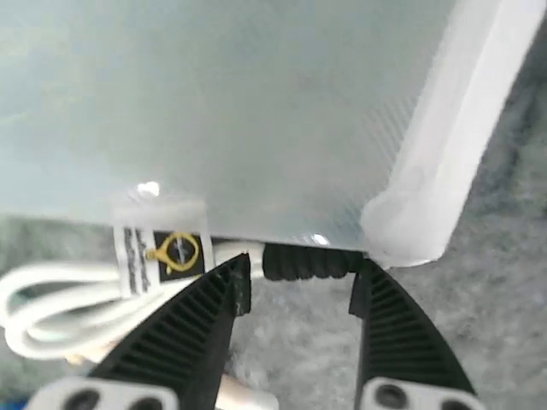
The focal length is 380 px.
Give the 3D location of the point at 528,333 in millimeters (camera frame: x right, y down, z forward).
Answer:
(100, 52, 155)

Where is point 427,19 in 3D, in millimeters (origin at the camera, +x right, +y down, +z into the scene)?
(41, -53, 109)

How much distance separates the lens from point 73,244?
142mm

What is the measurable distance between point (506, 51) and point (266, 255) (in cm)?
9.5

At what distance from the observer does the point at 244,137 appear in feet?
0.408

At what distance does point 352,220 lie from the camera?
136 millimetres

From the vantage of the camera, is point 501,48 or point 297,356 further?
point 297,356

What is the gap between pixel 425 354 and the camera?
86 mm

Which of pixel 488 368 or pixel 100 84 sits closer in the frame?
pixel 100 84

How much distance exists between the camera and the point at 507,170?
0.417 ft

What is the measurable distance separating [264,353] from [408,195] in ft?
0.288

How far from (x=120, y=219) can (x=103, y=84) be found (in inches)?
1.79

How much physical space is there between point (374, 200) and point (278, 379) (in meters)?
0.091

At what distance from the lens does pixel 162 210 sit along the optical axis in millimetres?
135

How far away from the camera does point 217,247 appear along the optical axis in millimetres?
141

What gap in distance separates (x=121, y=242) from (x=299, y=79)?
0.082 metres

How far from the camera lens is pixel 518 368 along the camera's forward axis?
0.163 m

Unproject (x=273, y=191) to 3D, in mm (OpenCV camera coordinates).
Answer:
(-3, -5, 132)

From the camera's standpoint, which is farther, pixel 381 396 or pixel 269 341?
pixel 269 341

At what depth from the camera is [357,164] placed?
0.418 feet

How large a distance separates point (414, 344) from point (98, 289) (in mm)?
113

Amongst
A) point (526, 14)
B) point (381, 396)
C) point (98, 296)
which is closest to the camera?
point (381, 396)

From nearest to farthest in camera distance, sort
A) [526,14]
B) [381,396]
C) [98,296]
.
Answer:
[381,396] → [526,14] → [98,296]
